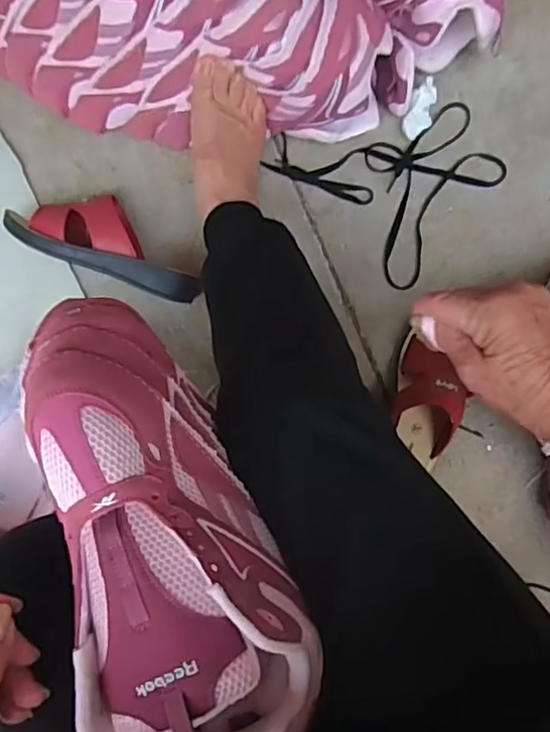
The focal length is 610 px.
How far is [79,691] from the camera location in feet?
1.008

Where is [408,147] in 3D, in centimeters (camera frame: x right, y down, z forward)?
(15.4, -25.0, 71.0)

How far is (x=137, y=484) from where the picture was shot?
34.1cm

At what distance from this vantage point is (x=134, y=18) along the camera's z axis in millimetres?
604

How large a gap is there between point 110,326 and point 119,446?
0.314 feet

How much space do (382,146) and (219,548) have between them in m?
0.544

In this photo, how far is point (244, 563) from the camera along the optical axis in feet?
1.089

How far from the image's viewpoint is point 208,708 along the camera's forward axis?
304 millimetres

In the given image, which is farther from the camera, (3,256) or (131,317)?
(3,256)

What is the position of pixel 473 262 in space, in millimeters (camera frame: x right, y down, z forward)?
(231, -120, 711)

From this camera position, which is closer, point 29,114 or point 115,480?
point 115,480

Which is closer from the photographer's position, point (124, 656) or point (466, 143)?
point (124, 656)

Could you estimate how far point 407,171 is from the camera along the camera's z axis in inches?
28.09

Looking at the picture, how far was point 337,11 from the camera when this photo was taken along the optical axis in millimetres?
579

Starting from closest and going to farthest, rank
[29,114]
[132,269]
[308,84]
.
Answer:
[308,84]
[132,269]
[29,114]

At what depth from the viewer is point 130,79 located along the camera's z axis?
64.9 centimetres

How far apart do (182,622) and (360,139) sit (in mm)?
585

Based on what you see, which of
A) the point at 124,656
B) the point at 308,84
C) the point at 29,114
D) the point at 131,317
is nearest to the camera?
the point at 124,656

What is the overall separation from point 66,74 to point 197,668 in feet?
2.011

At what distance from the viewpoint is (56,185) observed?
0.762 meters

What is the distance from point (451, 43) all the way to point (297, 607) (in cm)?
63.0

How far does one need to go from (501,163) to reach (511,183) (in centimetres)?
2.6

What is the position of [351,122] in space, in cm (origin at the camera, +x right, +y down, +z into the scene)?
(8.6, -27.4, 70.0)
